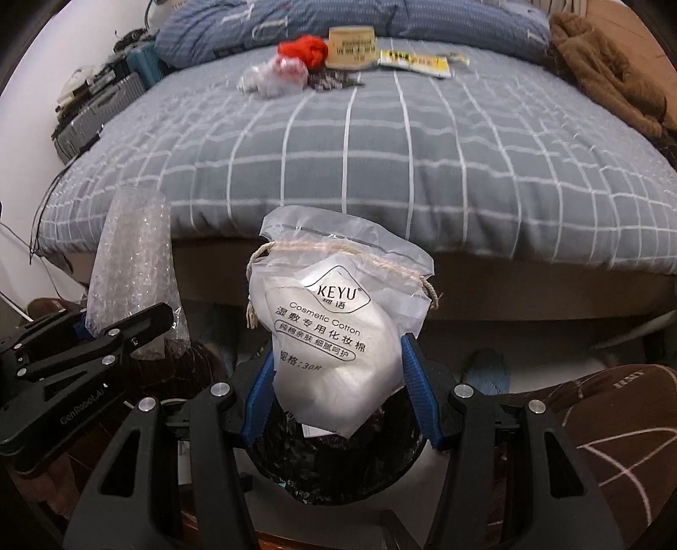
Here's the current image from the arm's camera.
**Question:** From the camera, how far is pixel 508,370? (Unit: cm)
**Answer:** About 50.7 cm.

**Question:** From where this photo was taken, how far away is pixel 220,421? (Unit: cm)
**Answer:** It's roughly 6.1 cm from the lens.

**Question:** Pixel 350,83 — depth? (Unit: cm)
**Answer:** Around 25.9 cm.

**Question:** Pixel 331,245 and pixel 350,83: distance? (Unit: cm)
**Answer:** My estimate is 25.8 cm.

